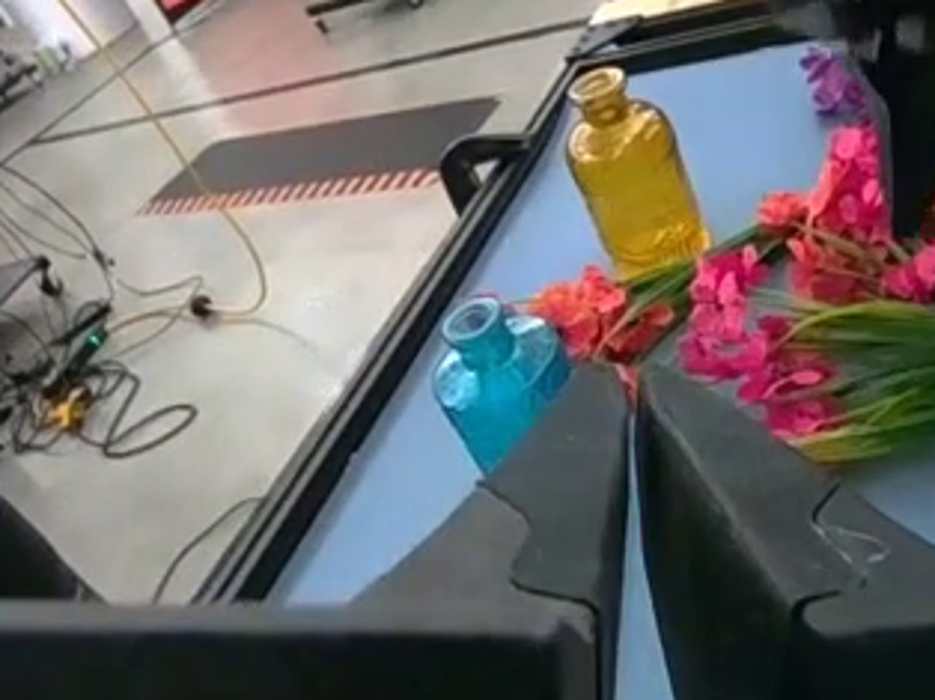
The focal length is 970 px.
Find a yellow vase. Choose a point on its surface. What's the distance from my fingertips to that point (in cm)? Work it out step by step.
Where the fingertips would meet: pixel (630, 403), depth ≈ 11.0 cm
Yellow vase: pixel (623, 141), depth ≈ 53.6 cm
Ahead = object depth − fingertip depth = 53.6 − 11.0 = 42.6 cm
Right of the fingertips ≈ 3.6 cm
Down from the fingertips ≈ -7.1 cm
Total distance = √(ahead² + right² + down²) = √(42.6² + 3.6² + (-7.1)²) = 43.3 cm
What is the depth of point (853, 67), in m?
0.39
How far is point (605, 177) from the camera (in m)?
0.54
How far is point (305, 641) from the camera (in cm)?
3.5
